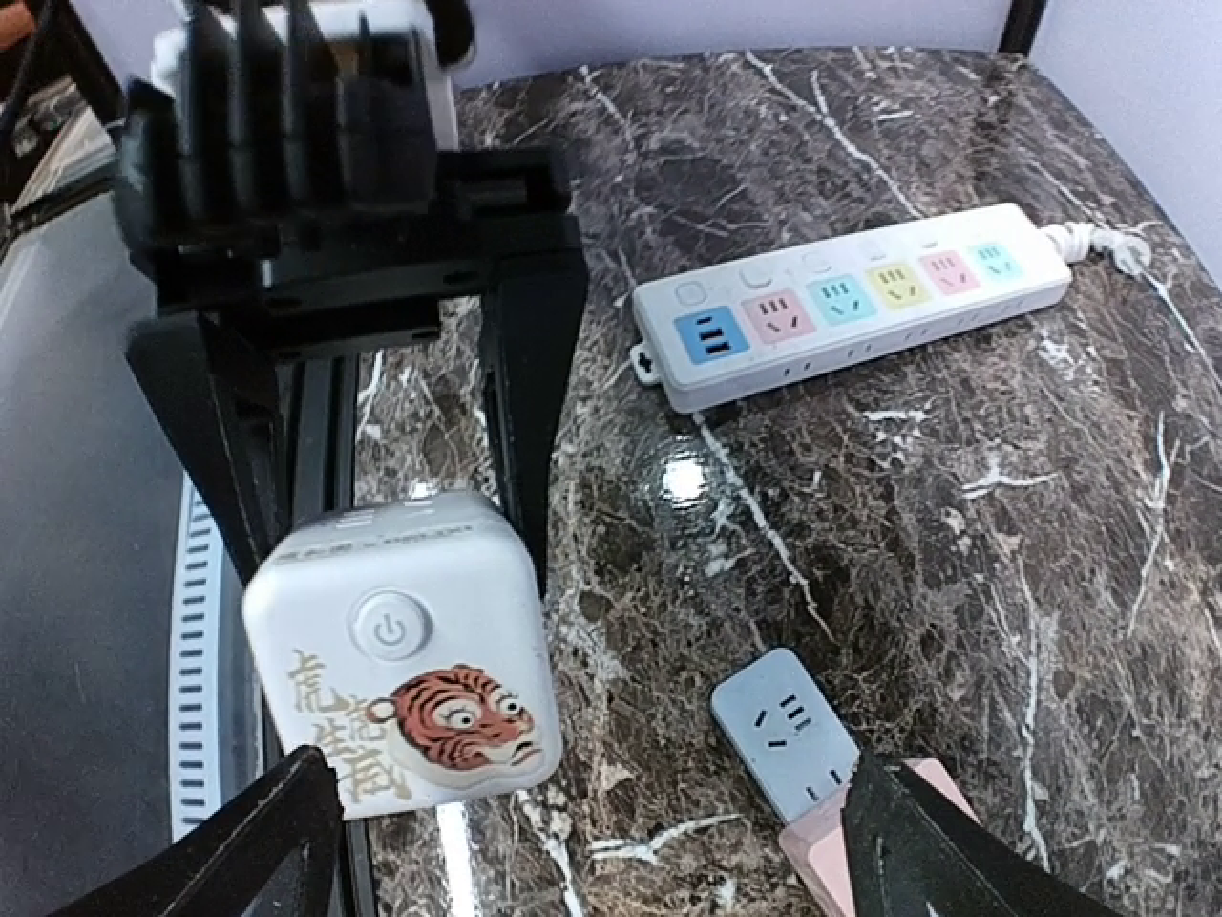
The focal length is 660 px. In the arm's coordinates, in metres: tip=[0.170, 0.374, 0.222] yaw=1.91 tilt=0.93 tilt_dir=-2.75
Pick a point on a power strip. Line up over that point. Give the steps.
Power strip: at (736, 329)
Where the gripper would land: (631, 780)
Offset right in the picture ~ 0.065 m
Offset up in the picture ~ 0.228 m
Picture right, in the arm's axes = (cos(yaw), sin(yaw)) = (cos(1.91), sin(1.91)) = (-0.333, 0.943)
Picture up, in the arm's axes = (-sin(yaw), cos(yaw)) = (-0.943, -0.333)
Move = offset right * picture right + offset up * picture up = 0.065 * (-0.333, 0.943) + 0.228 * (-0.943, -0.333) = (-0.237, -0.015) m
New position = tip + move = (0.170, 0.374) + (-0.237, -0.015) = (-0.067, 0.359) m
Length of the move = sqrt((-0.237)**2 + (-0.015)**2) = 0.237 m
Lined up to begin with (within 0.02 m)? 0.237 >= 0.02, so no
